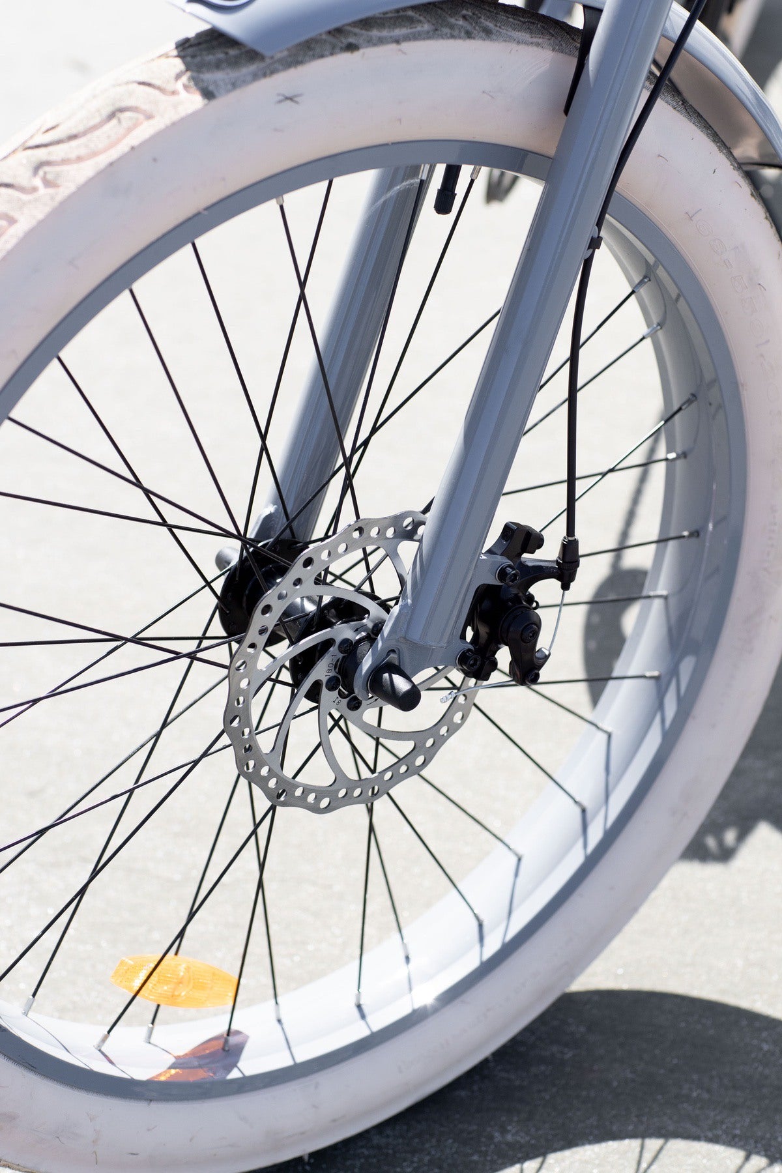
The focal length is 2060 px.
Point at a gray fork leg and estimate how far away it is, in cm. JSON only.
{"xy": [345, 353], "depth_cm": 119.8}
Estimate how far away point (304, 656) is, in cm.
114.4
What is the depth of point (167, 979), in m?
1.261
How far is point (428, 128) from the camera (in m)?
1.016
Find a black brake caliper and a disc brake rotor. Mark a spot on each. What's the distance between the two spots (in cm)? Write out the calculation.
Black brake caliper: at (515, 605), depth: about 112.5 cm
Disc brake rotor: at (327, 677), depth: about 112.7 cm
Offset in the image plane: about 11.0 cm
Depth offset = 112.7 - 112.5 = 0.2 cm
Total distance = sqrt(offset in the image plane^2 + depth offset^2) = sqrt(11.0^2 + 0.2^2) = 11.0 cm
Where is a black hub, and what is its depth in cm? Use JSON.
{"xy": [253, 583], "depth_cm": 117.6}
